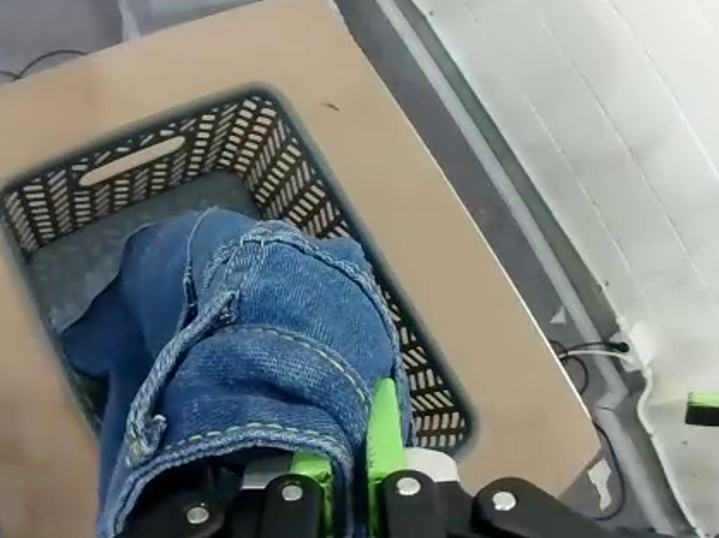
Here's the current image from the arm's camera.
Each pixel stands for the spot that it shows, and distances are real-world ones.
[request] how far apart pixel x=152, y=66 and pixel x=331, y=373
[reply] 49.7 centimetres
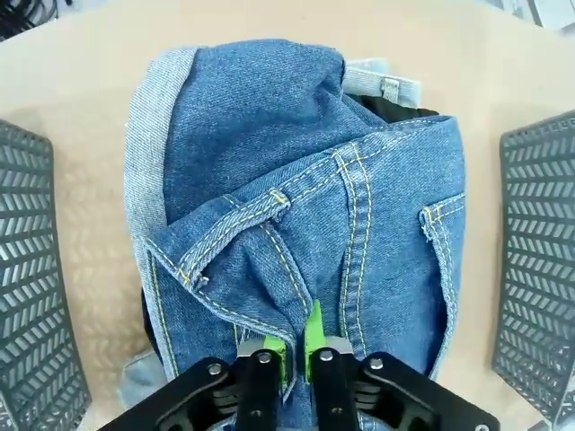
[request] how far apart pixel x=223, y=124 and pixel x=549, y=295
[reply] 29.7 centimetres
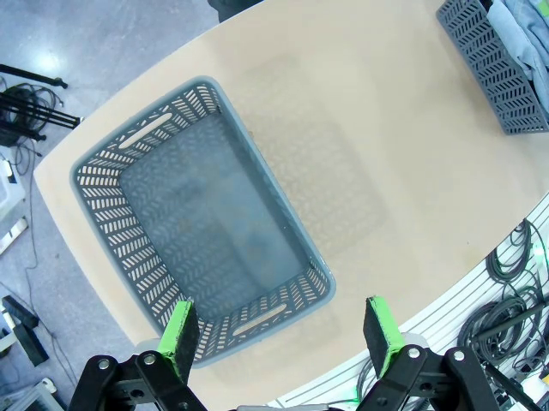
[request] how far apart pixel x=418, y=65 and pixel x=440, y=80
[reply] 4.9 centimetres
